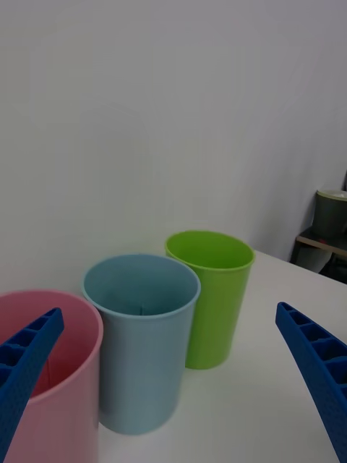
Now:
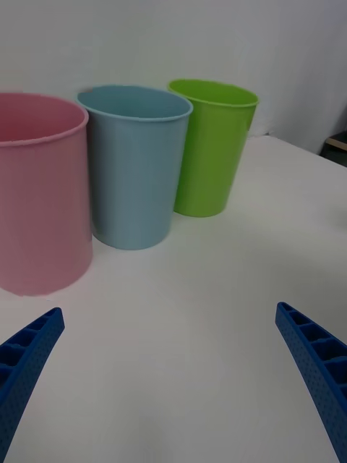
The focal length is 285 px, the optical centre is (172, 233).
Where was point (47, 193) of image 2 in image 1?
[59, 429]
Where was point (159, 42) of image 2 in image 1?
[150, 201]
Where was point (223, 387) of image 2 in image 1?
out of view
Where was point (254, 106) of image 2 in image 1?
[250, 264]
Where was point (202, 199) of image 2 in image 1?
[208, 352]
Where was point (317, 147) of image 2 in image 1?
[289, 247]
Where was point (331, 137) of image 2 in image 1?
[301, 235]
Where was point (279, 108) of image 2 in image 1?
[255, 225]
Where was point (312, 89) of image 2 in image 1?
[279, 204]
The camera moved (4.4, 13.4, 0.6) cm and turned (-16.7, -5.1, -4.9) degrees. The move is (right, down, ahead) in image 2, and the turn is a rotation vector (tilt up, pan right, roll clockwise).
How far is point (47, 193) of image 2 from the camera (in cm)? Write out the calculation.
In image 1: (59, 429)
Lens distortion: small
Without the rotation = (59, 429) rotated by (16.7, 5.1, 4.9) degrees = (89, 314)
Shift in y = 314 - 193 = 121 px
Pixels from centre = 314 - 233 = 81 px
Depth = (focal length × move down - pixels from centre × move ahead) / shift = (285 × 13.4 - 81 × 0.6) / 121 = (3819 - 48.6) / 121 = 3770.4 / 121 = 31.2 cm
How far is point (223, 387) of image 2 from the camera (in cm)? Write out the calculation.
In image 1: out of view, so can't triangulate
Estimated depth ≈ 32.4 cm
